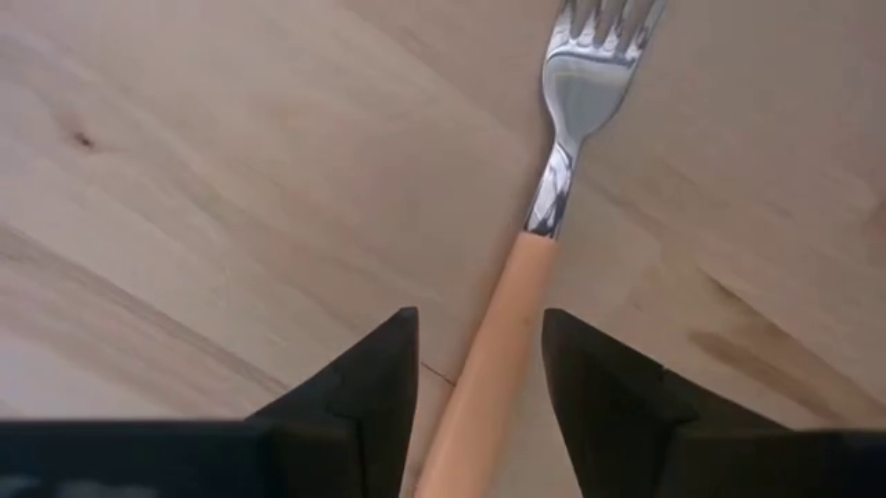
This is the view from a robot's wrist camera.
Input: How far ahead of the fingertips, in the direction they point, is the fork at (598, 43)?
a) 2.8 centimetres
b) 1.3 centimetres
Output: a)
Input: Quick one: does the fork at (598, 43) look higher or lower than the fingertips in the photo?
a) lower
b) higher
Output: b)
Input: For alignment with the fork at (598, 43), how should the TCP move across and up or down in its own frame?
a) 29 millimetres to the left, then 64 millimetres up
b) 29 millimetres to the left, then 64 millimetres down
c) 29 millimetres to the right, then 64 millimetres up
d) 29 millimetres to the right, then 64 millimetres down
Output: c)
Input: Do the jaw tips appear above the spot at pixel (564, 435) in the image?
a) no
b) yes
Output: b)
